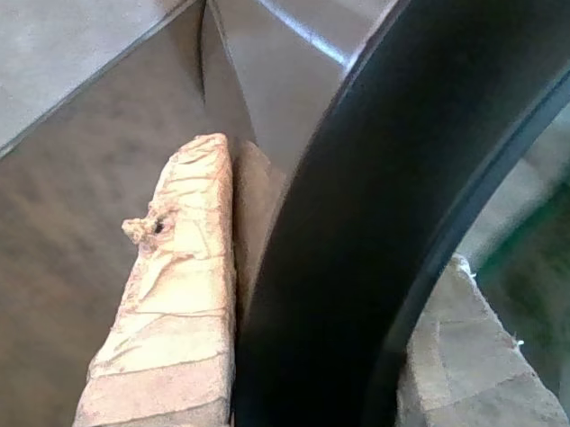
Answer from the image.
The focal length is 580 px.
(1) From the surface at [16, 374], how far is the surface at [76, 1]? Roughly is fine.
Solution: Approximately 32 cm.
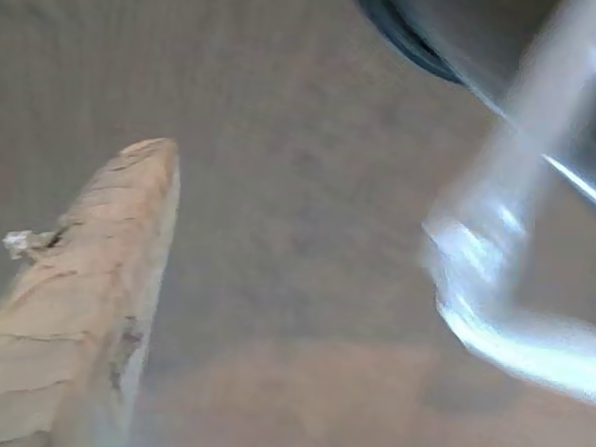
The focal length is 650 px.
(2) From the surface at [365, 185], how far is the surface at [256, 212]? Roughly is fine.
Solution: Approximately 8 cm.
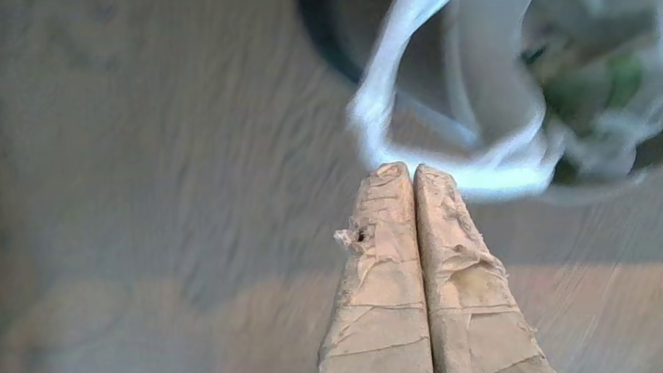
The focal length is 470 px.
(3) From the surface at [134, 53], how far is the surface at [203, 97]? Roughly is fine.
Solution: Approximately 7 cm.
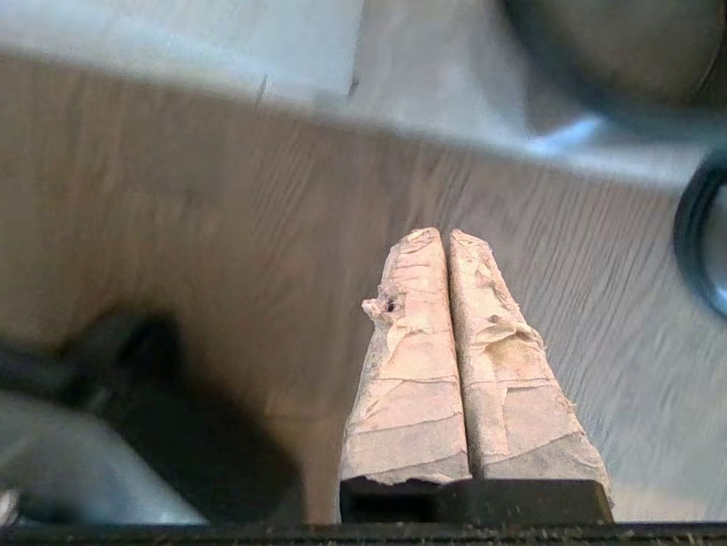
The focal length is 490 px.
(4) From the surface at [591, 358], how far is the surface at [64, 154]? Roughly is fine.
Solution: Approximately 70 cm.
